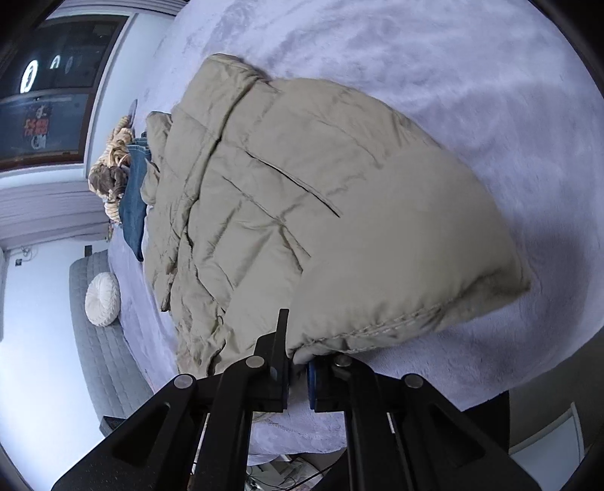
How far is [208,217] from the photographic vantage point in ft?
0.863

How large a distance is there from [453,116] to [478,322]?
132 mm

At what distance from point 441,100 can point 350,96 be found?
0.066 metres

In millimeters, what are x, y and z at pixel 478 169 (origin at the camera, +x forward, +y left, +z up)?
(103, -113, 55)

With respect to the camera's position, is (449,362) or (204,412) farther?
(449,362)

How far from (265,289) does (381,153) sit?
145 mm

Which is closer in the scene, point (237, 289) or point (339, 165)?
point (339, 165)

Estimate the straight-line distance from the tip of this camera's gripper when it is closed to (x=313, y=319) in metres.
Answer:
0.047

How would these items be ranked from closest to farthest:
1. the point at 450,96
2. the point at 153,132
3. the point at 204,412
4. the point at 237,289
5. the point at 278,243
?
the point at 204,412 → the point at 450,96 → the point at 278,243 → the point at 237,289 → the point at 153,132

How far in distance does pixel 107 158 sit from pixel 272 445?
1.238 m

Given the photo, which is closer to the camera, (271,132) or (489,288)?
(489,288)

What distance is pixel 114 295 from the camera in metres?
1.151

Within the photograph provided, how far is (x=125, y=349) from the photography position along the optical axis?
1142mm

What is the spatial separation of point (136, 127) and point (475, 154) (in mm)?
1357

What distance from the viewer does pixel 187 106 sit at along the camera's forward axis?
0.936 ft

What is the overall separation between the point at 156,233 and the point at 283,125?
15.97 inches

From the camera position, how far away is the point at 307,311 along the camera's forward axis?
0.290ft

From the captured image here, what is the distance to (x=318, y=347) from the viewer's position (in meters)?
0.079

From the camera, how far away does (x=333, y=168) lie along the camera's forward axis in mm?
155

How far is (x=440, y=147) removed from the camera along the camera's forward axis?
0.383 feet

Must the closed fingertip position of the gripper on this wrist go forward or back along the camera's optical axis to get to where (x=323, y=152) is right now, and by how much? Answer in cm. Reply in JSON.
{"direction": "forward", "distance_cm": 3.0}

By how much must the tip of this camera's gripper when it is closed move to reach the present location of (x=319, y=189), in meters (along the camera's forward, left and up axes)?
(0.035, -0.017, 0.086)

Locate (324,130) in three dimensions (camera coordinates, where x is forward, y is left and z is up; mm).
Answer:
(156, -22, 96)

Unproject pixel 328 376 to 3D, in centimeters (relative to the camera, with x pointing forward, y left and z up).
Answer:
(7.2, -1.2, -4.1)

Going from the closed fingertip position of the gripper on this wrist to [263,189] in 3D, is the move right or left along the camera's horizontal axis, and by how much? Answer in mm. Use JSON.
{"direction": "left", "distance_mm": 29}

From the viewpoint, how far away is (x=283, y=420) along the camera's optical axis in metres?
0.229

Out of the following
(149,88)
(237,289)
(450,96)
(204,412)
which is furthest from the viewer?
(149,88)
